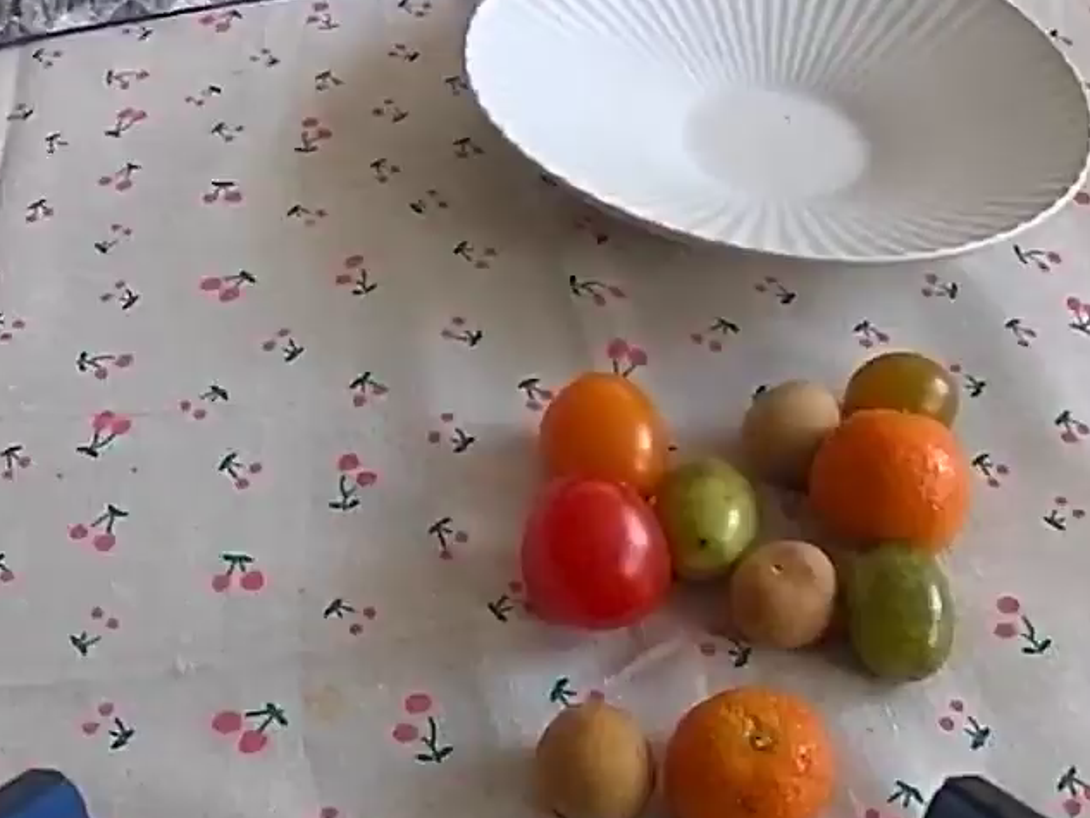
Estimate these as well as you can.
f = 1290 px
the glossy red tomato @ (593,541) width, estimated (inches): 1.3
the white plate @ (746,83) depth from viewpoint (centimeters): 45.6
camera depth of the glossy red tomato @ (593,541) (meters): 0.296
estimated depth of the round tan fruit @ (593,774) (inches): 10.6
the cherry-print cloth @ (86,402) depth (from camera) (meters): 0.371
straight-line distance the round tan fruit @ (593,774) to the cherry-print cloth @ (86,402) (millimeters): 196
